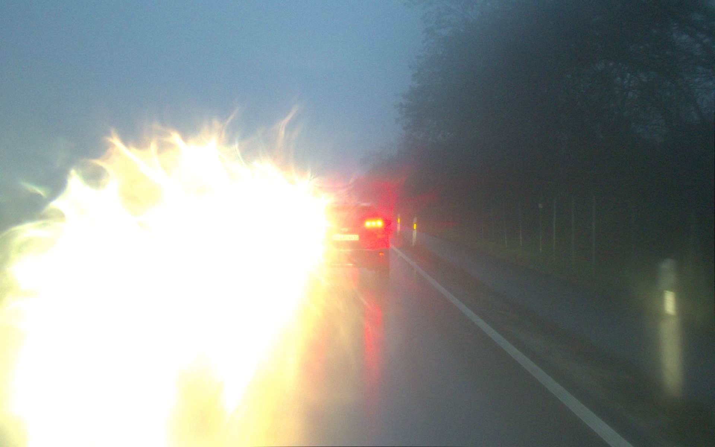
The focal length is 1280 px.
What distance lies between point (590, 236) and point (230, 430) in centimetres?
3078

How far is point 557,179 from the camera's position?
50.2 metres

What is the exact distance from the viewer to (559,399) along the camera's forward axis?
406 inches

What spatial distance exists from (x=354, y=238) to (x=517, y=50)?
9.52 m

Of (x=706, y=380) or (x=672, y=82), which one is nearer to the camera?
(x=706, y=380)

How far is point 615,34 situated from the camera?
88.3ft

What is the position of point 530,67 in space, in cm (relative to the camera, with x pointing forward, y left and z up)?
(3198, -439, 377)

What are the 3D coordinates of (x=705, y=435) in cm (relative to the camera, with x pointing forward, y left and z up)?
(898, -247, -151)

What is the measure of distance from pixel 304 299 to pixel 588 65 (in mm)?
9414

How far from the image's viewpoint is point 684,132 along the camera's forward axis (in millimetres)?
27671

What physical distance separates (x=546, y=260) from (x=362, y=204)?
1553 cm

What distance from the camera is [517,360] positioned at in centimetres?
1296

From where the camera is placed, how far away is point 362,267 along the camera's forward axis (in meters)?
24.3

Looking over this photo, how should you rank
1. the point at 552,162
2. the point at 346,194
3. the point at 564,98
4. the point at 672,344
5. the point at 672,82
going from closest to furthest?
the point at 672,344
the point at 346,194
the point at 672,82
the point at 564,98
the point at 552,162

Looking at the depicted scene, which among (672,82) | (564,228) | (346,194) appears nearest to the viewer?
(346,194)

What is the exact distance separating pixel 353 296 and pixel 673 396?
14.6 m

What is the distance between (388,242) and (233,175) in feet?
50.5

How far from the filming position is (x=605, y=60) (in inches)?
1130

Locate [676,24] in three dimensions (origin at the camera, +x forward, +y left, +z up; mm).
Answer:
(26685, -6710, 4046)

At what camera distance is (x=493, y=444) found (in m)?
8.08

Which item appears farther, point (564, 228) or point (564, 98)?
point (564, 228)

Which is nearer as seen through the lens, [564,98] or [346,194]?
[346,194]

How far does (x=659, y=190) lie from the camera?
36.4 metres
